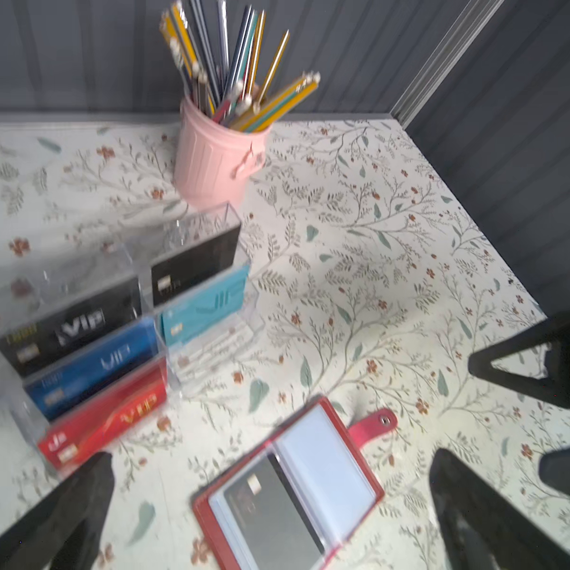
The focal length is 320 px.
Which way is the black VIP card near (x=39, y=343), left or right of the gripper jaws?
Left.
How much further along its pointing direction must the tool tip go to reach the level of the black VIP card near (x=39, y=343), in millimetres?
103 mm.
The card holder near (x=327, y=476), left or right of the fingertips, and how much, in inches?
Right 2.3 in.
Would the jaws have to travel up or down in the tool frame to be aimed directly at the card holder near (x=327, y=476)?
Down.
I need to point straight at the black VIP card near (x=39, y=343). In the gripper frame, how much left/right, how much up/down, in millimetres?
Left 141 mm, down 31 mm.
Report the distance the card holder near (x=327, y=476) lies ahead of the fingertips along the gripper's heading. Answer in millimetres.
131 mm.
